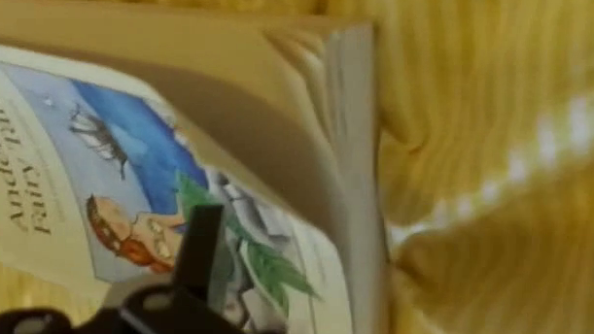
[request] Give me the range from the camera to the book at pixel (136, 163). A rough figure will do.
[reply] 24 centimeters or so.
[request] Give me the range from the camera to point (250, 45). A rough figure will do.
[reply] 20 centimeters or so.
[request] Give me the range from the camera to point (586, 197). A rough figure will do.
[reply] 19 centimeters or so.
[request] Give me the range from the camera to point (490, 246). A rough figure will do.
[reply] 21 centimeters or so.
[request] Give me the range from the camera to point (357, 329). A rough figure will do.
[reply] 23 centimeters or so.
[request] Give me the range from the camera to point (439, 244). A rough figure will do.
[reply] 22 centimeters or so.
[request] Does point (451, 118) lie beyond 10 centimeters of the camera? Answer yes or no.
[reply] Yes.
